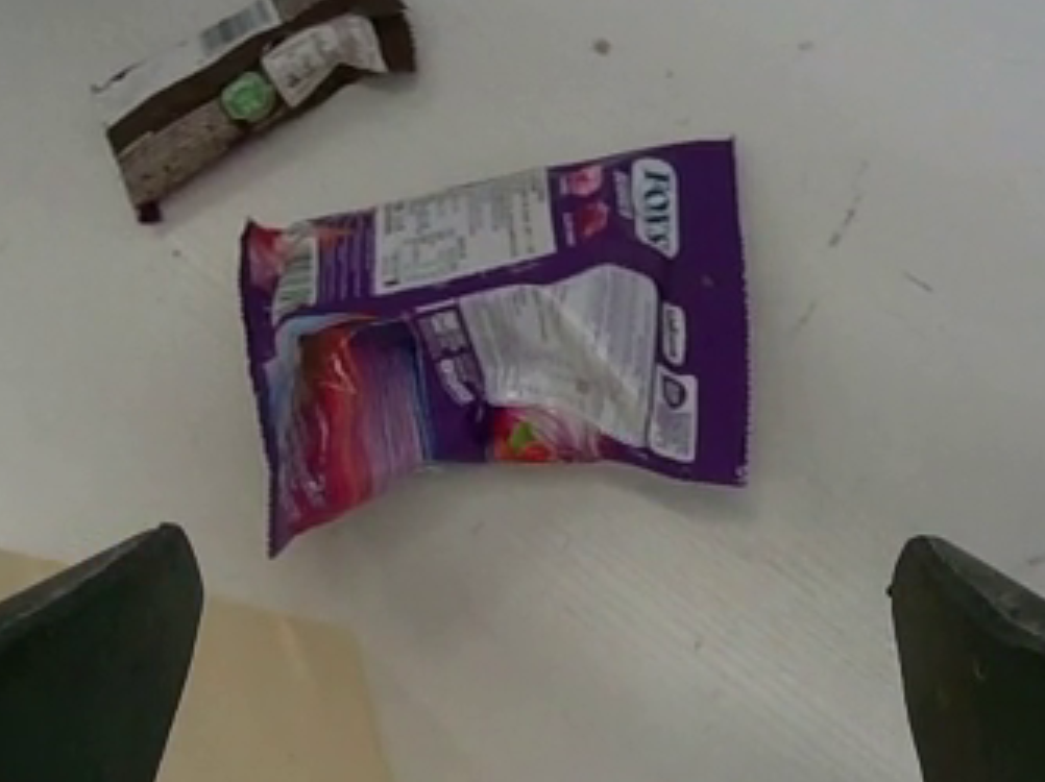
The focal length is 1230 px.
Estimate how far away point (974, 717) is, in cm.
12.1
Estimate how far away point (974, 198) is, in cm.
41.2
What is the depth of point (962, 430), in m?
0.39
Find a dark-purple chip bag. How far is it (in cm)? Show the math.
Location: (542, 314)
Edge pixels: (254, 380), (746, 307)
Apparent span = sqrt((746 - 254)^2 + (380 - 307)^2) = 497 px
True span: about 16.0 cm
Distance = focal length * true span / apparent span = 1230 * 16.0 / 497 = 39.6 cm
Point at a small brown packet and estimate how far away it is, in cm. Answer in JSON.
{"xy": [276, 57], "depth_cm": 43.9}
